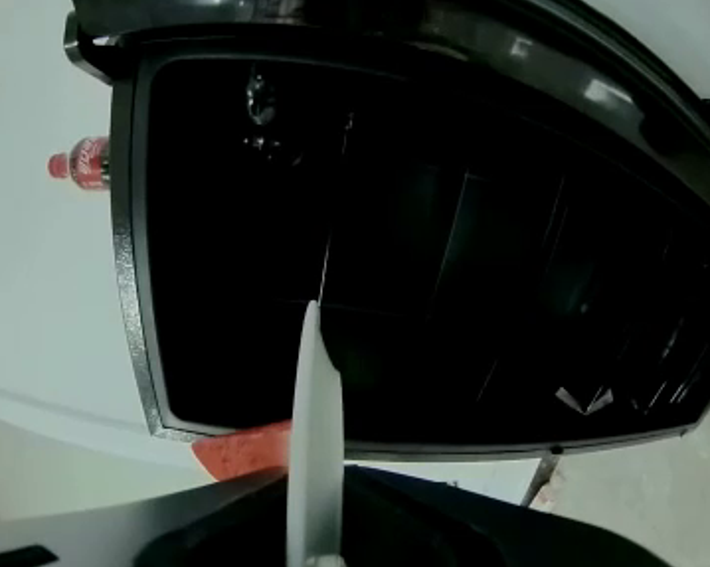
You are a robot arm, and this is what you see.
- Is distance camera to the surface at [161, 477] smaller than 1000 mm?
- yes
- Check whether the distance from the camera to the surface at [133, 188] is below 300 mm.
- yes
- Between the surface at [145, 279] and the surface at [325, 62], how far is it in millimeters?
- 210 mm
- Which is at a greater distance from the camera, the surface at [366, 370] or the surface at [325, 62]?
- the surface at [366, 370]
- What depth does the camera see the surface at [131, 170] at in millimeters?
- 185 mm
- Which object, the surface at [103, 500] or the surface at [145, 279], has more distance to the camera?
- the surface at [103, 500]
